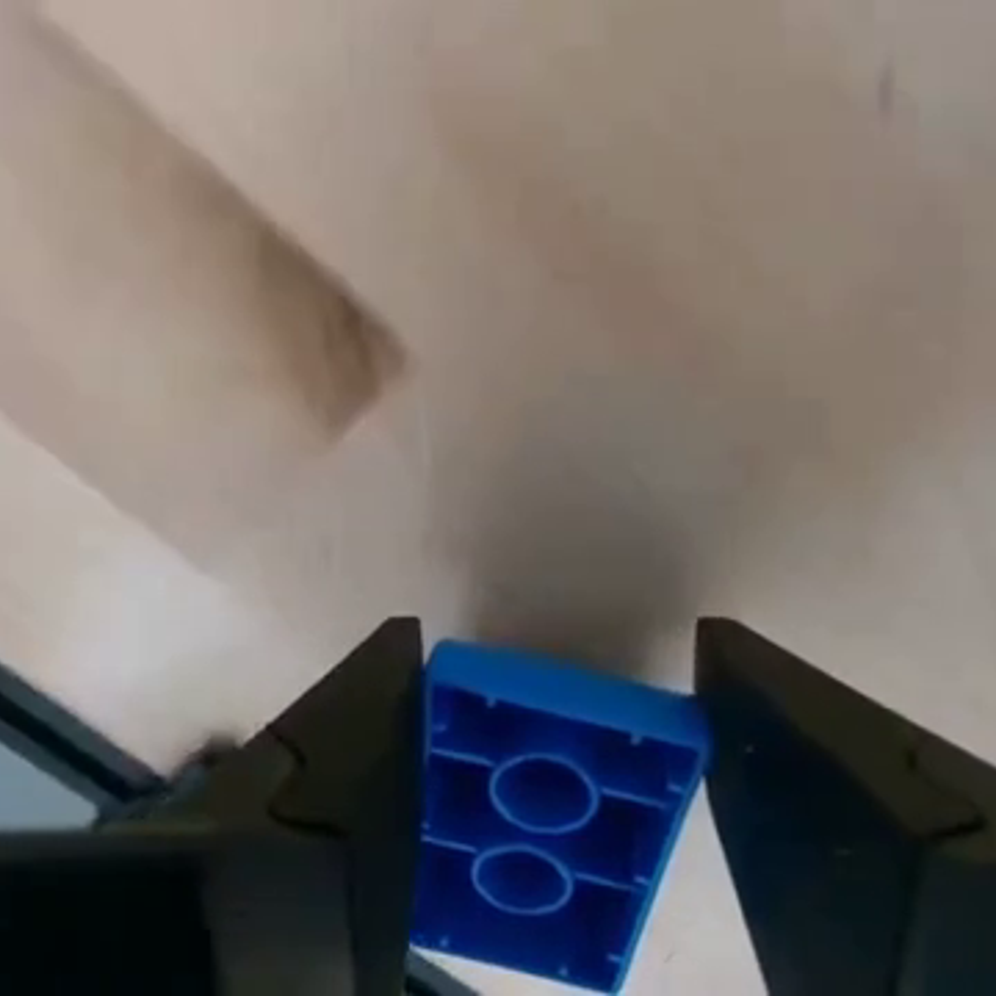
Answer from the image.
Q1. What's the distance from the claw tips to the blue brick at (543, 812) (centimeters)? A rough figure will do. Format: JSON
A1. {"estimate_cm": 2}

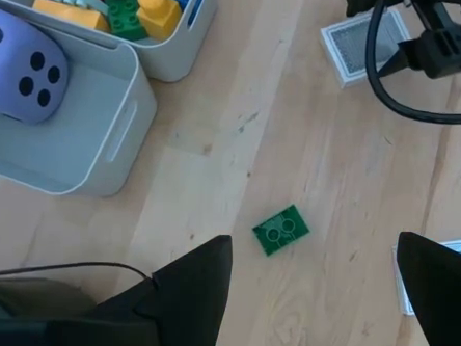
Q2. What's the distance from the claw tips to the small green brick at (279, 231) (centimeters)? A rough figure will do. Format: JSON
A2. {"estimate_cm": 22}

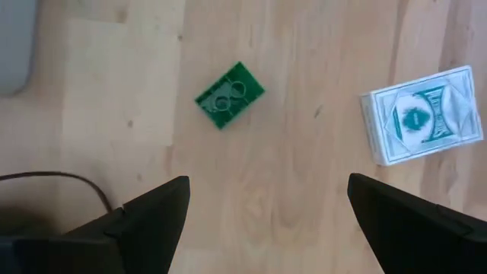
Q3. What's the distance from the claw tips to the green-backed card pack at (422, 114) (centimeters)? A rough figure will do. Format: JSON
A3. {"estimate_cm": 18}

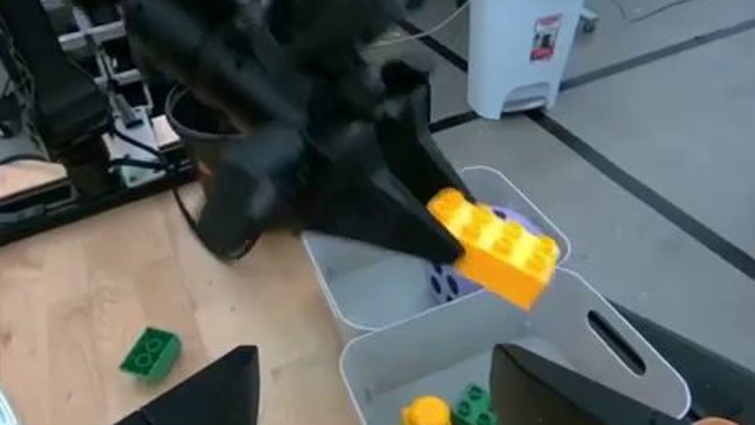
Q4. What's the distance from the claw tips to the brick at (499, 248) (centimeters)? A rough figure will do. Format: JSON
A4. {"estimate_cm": 15}

